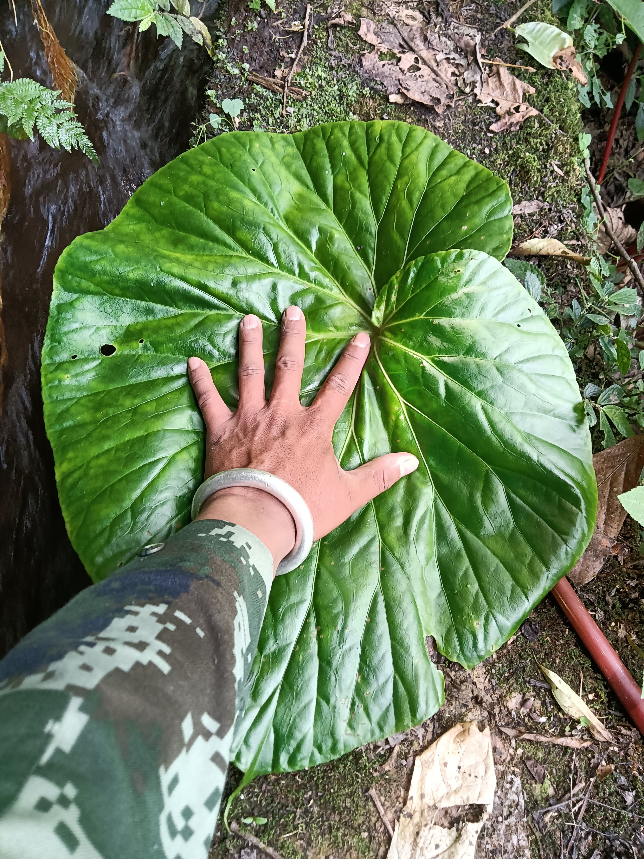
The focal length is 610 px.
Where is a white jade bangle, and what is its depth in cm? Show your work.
Position in the image: (276, 492)
Edges: (213, 474), (313, 539)
Apparent size = sqrt((313 - 213)^2 + (539 - 474)^2) = 119 px
Actual size ≈ 7.8 cm
Distance = focal length * actual size / apparent size = 610 * 7.8 / 119 = 40.0 cm
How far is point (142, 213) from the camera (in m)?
0.498
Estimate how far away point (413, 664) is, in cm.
44.6
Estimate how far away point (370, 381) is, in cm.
49.7
